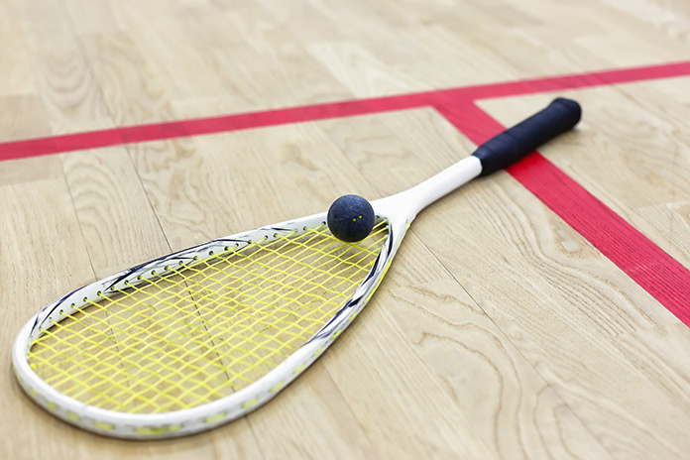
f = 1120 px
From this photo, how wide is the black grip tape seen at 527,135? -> Approximately 3.4cm.
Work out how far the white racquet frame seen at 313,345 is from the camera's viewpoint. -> That's 90.4cm.
